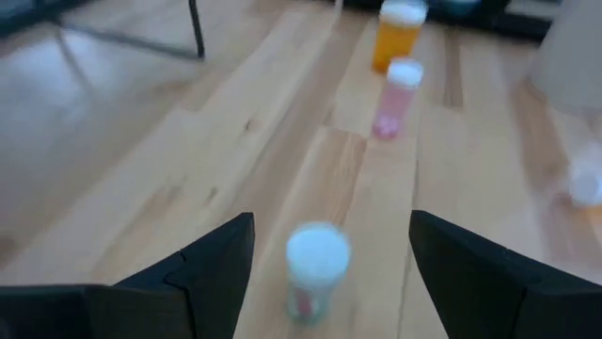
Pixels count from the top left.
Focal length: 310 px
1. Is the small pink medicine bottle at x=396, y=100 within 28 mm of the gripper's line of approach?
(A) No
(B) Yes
A
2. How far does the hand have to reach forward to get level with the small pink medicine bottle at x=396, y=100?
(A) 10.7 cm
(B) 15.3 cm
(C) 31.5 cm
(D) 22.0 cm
B
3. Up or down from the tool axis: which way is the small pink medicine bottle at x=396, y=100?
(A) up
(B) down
A
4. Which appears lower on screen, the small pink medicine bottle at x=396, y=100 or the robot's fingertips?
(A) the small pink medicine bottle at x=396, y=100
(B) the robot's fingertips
B
